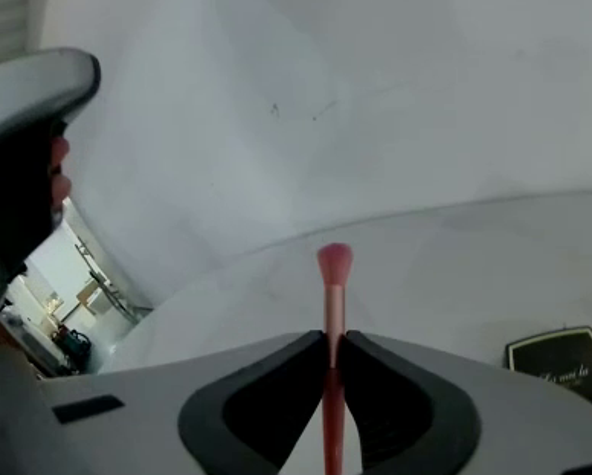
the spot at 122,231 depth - 1.187 meters
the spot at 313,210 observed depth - 0.411 meters
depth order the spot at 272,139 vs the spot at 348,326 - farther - the spot at 272,139
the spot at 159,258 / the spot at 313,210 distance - 0.973 meters
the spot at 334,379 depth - 0.102 meters
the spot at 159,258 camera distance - 1.074 meters
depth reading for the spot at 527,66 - 0.129 meters
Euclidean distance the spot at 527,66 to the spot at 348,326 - 0.338 meters
